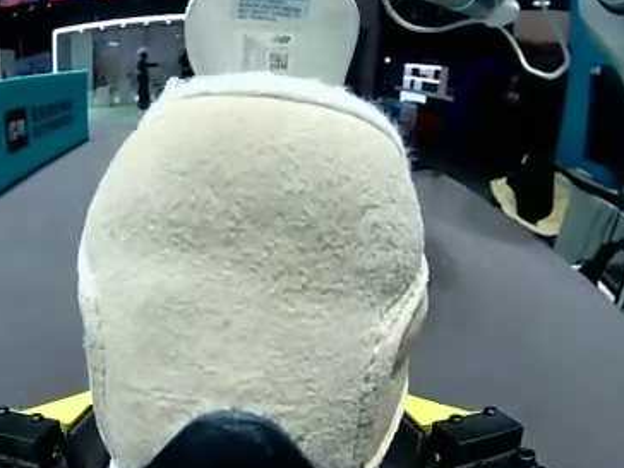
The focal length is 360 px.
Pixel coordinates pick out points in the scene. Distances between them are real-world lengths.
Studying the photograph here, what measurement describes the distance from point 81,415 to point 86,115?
2.158 ft

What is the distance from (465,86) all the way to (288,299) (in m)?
5.080

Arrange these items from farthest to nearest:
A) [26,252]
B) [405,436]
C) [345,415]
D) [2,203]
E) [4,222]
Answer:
1. [2,203]
2. [4,222]
3. [26,252]
4. [405,436]
5. [345,415]

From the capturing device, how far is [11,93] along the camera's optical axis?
30.6cm

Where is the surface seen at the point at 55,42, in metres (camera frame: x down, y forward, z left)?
(-3.438, 4.384, 4.145)

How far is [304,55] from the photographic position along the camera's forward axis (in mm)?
154

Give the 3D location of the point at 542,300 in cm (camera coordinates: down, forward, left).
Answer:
(4.6, 23.6, -18.0)

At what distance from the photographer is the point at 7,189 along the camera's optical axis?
32.6 cm

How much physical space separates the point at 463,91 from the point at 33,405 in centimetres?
508.7

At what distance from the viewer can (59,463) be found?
52 mm

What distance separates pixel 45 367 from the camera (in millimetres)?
125

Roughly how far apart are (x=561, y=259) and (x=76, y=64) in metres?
6.824

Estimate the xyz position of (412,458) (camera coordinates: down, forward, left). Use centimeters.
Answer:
(5.8, 8.0, -2.8)

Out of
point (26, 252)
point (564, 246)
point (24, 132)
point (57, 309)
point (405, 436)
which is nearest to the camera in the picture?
point (405, 436)

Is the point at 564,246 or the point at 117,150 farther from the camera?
the point at 564,246

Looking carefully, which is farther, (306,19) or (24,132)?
(24,132)

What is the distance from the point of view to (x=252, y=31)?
0.467 feet

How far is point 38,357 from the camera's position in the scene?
0.130m

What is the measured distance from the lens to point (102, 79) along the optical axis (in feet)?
16.644

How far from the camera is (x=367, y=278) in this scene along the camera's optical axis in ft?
0.184

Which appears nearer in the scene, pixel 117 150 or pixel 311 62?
pixel 311 62

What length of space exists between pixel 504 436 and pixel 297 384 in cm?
5.4

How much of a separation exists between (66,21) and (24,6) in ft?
2.956
